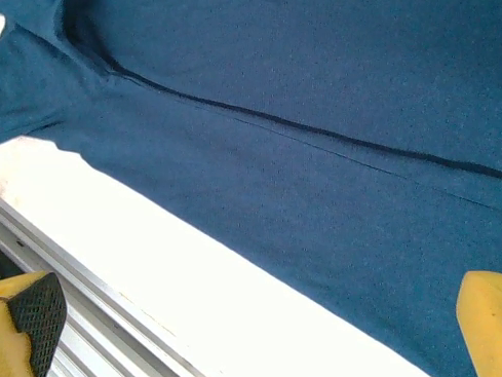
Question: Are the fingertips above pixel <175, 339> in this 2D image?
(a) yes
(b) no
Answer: a

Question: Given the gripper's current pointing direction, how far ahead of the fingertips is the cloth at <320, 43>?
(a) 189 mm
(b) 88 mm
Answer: a

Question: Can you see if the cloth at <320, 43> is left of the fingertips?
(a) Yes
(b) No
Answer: b

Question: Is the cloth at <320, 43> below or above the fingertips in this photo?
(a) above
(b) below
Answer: a

